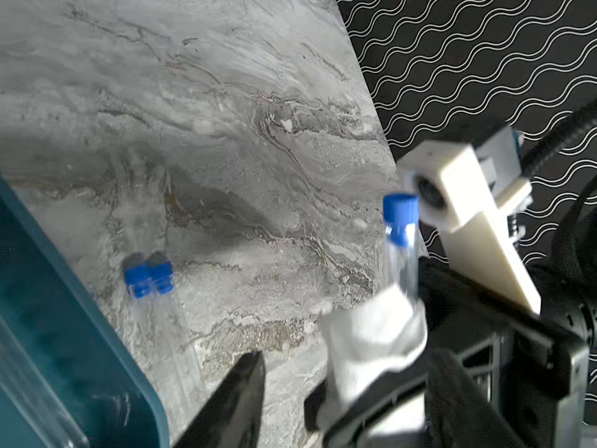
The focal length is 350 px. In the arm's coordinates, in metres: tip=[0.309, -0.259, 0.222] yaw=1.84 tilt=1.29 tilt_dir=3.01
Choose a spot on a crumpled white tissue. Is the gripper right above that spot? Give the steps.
Crumpled white tissue: pixel (372, 344)
Spot straight below the gripper: (51, 410)
Offset right in the image: about 0.042 m
Offset up in the image: about 0.016 m
Image right, in the arm's axes = (cos(yaw), sin(yaw)) = (cos(1.84), sin(1.84)) = (-0.266, 0.964)
Image up, in the arm's axes = (-sin(yaw), cos(yaw)) = (-0.964, -0.266)
Move = offset right * image right + offset up * image up = 0.042 * (-0.266, 0.964) + 0.016 * (-0.964, -0.266) = (-0.027, 0.036) m
New position = tip + move = (0.309, -0.259) + (-0.027, 0.036) = (0.282, -0.223) m
Length of the move = sqrt((-0.027)^2 + 0.036^2) = 0.045 m
Lined up (within 0.02 m)? 0.045 >= 0.02, so no
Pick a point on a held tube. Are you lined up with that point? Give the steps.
Held tube: pixel (401, 243)
Spot straight below the gripper: (51, 410)
Offset right in the image: about 0.042 m
Offset up in the image: about 0.053 m
Image right, in the arm's axes = (cos(yaw), sin(yaw)) = (cos(1.84), sin(1.84)) = (-0.266, 0.964)
Image up, in the arm's axes = (-sin(yaw), cos(yaw)) = (-0.964, -0.266)
Move = offset right * image right + offset up * image up = 0.042 * (-0.266, 0.964) + 0.053 * (-0.964, -0.266) = (-0.062, 0.026) m
New position = tip + move = (0.309, -0.259) + (-0.062, 0.026) = (0.247, -0.233) m
Length of the move = sqrt((-0.062)^2 + 0.026^2) = 0.067 m
Lined up (within 0.02 m)? 0.067 >= 0.02, so no
